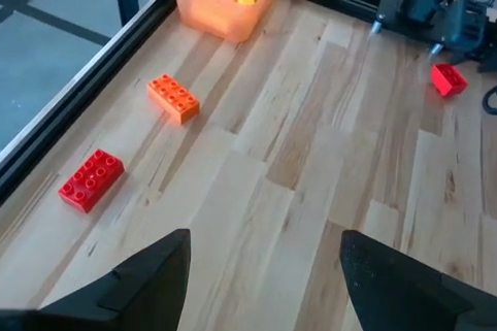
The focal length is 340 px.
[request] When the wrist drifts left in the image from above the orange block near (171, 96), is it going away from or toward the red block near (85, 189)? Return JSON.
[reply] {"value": "toward"}
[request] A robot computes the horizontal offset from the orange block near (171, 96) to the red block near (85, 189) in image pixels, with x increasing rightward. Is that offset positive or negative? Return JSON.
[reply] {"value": "negative"}
